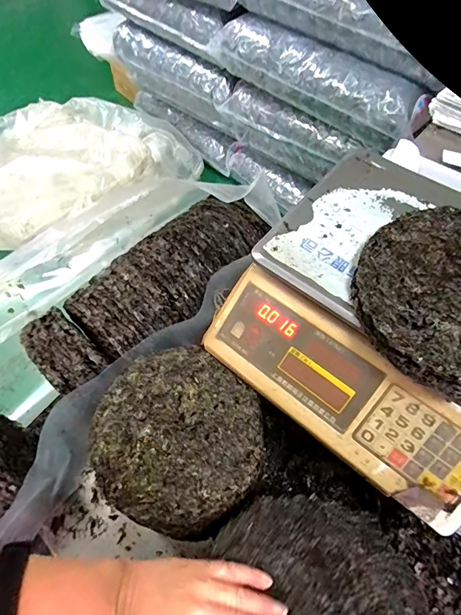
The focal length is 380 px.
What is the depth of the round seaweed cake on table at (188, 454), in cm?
43.8
